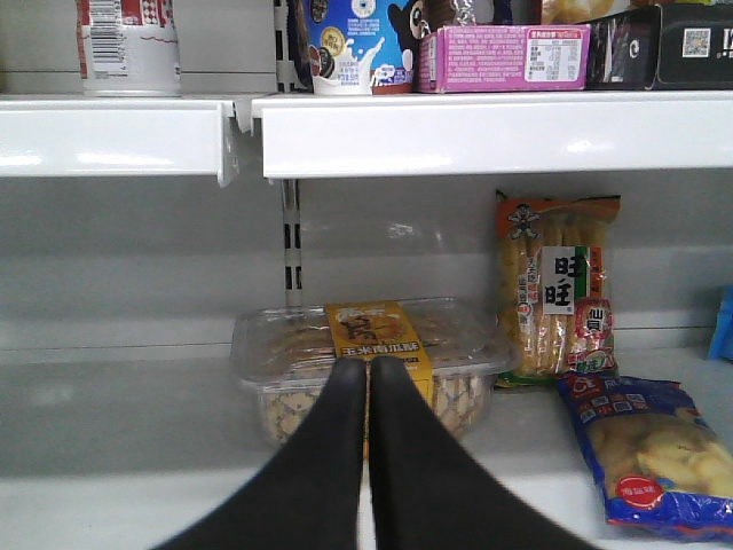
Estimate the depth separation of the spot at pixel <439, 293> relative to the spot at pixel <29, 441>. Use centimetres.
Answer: Close to 14.1 centimeters.
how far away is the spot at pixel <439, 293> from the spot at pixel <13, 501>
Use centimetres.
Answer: Roughly 44.5 centimeters in a straight line.
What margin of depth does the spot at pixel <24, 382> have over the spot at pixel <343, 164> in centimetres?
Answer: 38.9 centimeters, approximately.
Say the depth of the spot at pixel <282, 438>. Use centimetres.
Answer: 47.8 centimeters or so.
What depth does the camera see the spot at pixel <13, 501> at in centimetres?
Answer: About 44.5 centimeters from the camera.
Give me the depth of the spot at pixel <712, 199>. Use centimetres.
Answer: Maybe 65.8 centimeters.
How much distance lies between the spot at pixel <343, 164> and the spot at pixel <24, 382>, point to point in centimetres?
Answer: I'd say 55.9 centimeters.
